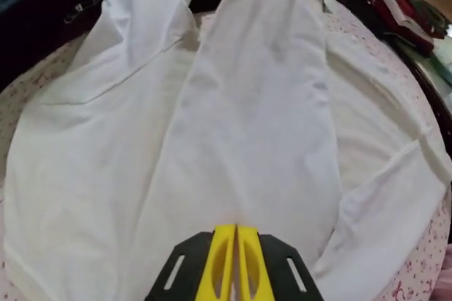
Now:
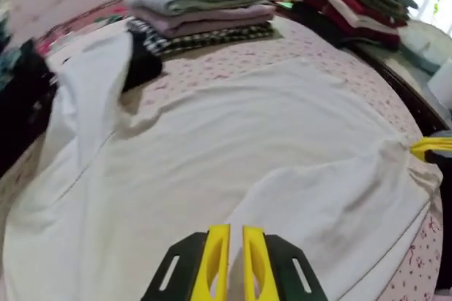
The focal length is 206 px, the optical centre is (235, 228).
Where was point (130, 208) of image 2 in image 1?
[195, 114]
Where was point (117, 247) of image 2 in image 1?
[178, 150]
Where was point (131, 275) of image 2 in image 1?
[194, 183]
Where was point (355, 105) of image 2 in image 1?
[394, 90]
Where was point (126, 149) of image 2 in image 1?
[189, 61]
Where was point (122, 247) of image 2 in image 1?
[184, 151]
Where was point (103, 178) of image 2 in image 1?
[161, 81]
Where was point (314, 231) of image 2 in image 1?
[370, 178]
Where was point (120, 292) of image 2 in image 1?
[177, 201]
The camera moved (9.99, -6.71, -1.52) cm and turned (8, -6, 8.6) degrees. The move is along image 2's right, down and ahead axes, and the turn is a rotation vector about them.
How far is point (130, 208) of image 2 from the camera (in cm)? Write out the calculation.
Same point in image 1: (195, 114)
Lens distortion: too large to triangulate
Estimated depth ~ 25.2 cm
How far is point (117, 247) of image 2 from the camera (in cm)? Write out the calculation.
Same point in image 1: (178, 150)
Lens distortion: too large to triangulate
Estimated depth ~ 23.3 cm
